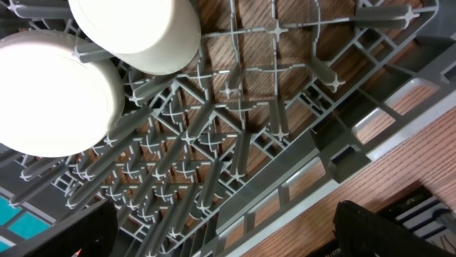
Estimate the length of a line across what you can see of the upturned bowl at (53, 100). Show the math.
Real span ≈ 11.0 cm
Edge pixels: (62, 32), (62, 156)
Span in the image = 156 − 32 = 124 px
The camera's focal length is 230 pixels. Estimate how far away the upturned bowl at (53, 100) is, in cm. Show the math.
Depth = focal length × real span ÷ span in the image = 230 × 11.0 ÷ 124 = 20.4 cm
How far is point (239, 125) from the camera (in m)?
0.26
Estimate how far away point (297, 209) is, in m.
0.19
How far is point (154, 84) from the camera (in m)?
0.20
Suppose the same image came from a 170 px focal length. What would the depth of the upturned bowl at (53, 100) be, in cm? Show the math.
Depth = focal length × real span ÷ span in the image = 170 × 11.0 ÷ 124 = 15.1 cm
